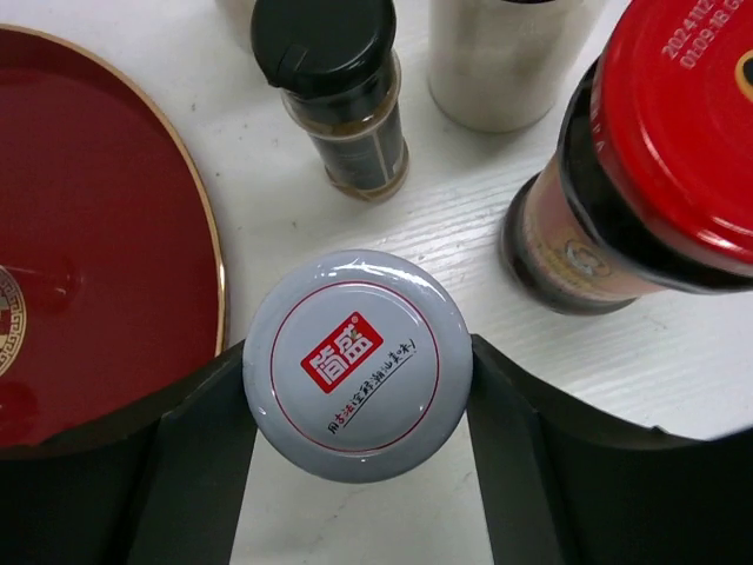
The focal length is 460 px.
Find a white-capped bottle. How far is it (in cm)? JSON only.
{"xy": [358, 363], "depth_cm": 11.3}
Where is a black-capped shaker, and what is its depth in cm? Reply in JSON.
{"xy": [335, 88], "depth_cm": 12.3}
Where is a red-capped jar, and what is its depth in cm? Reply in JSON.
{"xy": [659, 153], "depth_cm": 8.6}
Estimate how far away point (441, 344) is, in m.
0.115
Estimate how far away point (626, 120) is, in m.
0.089
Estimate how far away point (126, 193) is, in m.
0.233
